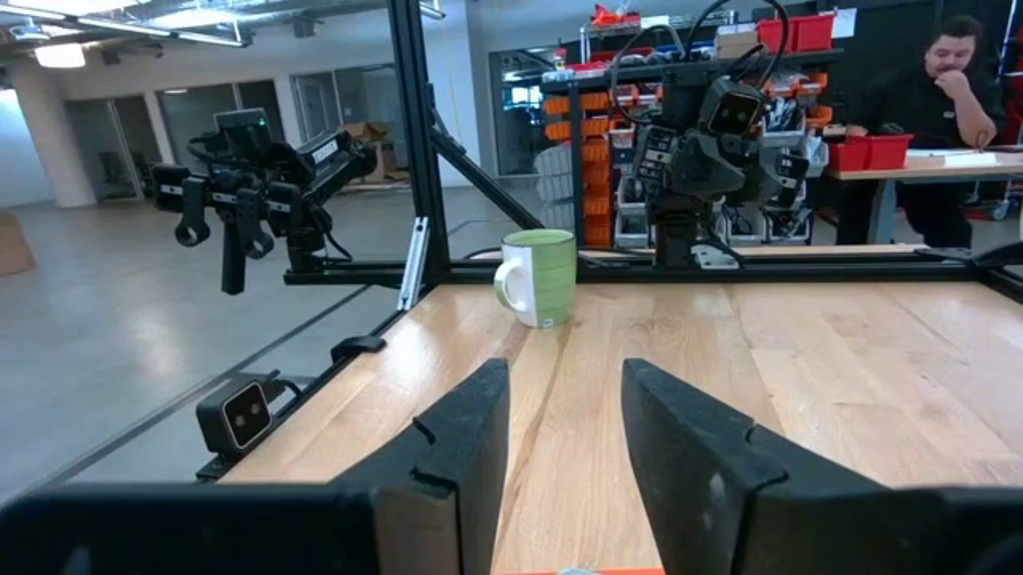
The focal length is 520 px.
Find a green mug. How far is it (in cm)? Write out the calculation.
Pixel: (534, 280)
Edges: (531, 324), (538, 230)
Span in the image = √((538 - 531)² + (324 - 230)²) = 94 px
True span ≈ 11.2 cm
Depth = focal length · true span / span in the image = 520 · 11.2 / 94 = 62.0 cm
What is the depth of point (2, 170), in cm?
491.4
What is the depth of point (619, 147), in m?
2.548
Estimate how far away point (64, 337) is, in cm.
308.4
